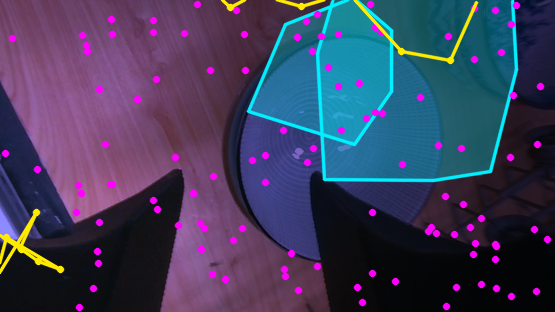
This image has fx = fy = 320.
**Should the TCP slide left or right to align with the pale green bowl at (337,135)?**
right

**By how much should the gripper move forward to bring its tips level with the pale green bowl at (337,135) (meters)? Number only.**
0.044

